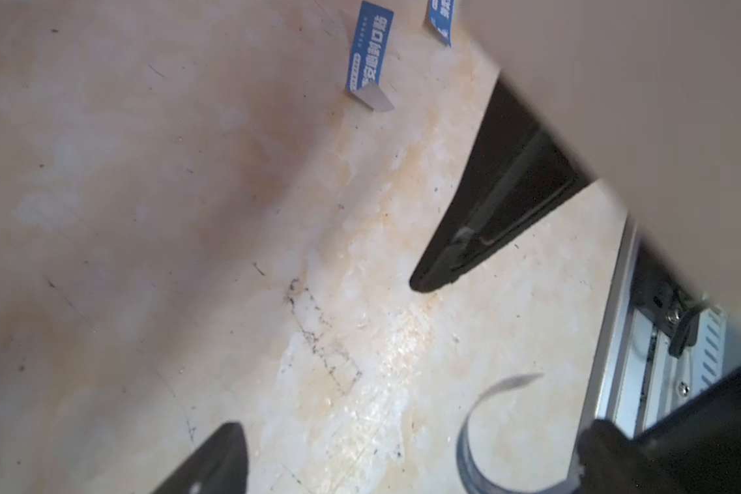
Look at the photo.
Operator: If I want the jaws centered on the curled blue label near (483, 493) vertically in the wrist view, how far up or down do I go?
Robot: The curled blue label near (483, 493) is 15.0 centimetres down.
